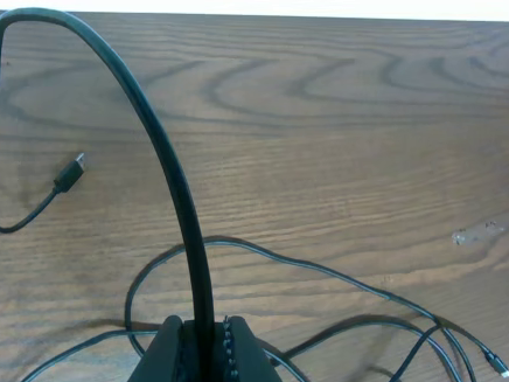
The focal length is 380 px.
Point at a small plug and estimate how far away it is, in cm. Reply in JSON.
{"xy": [72, 169], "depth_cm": 34.1}
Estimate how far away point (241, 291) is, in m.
0.351
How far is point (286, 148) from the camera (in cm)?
41.1
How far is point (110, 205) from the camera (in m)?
0.343
